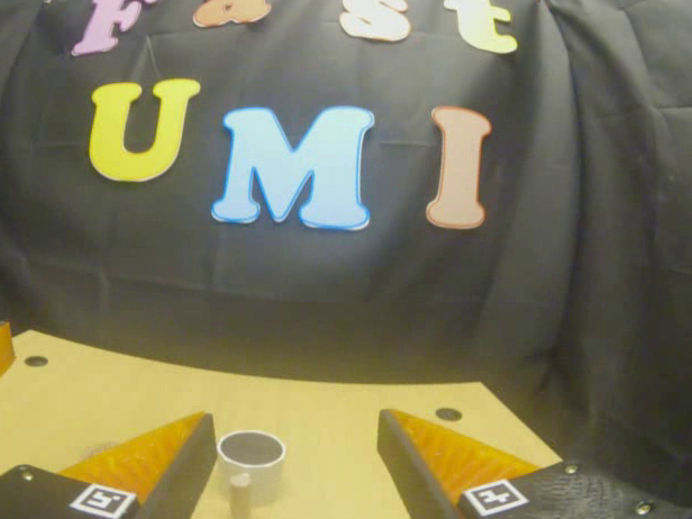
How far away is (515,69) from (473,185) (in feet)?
1.38

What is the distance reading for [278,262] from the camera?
75.9 centimetres

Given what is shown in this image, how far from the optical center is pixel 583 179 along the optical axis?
694 millimetres

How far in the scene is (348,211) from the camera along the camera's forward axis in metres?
0.75

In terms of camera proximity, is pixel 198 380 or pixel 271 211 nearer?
pixel 198 380

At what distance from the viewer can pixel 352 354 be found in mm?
773

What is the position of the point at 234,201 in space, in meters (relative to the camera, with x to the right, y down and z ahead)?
(-0.245, -0.145, 0.757)

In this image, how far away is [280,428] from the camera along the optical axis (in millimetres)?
509

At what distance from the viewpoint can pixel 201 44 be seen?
2.428 ft

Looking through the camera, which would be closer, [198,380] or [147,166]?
[198,380]

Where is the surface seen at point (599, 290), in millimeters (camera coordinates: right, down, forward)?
(540, 77, 620)

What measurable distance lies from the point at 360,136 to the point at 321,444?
2.215ft

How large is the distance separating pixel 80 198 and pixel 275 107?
1.882 feet

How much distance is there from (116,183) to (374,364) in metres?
0.80

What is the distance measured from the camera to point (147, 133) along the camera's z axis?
0.75 m

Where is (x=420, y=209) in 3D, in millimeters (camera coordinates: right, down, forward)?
(160, -118, 745)

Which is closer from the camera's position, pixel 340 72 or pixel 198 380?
pixel 198 380

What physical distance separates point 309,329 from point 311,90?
0.62 metres

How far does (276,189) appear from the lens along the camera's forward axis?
2.468ft

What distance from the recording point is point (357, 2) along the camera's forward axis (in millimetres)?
754

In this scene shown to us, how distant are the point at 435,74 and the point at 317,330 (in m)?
0.74
